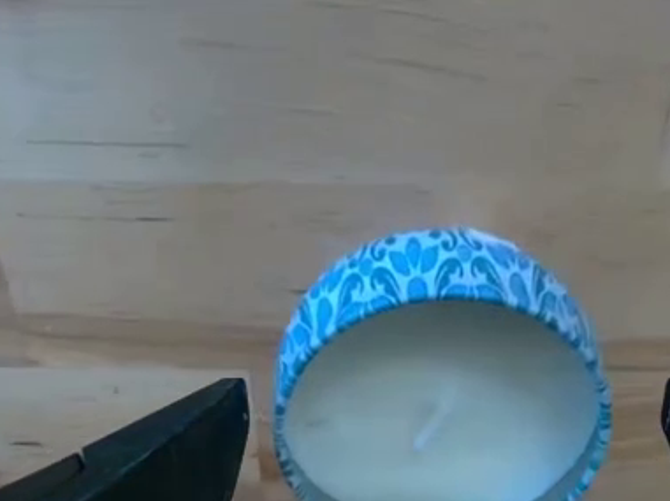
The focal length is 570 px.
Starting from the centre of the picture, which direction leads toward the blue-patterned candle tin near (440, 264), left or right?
right
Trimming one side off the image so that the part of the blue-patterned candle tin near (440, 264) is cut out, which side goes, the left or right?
right
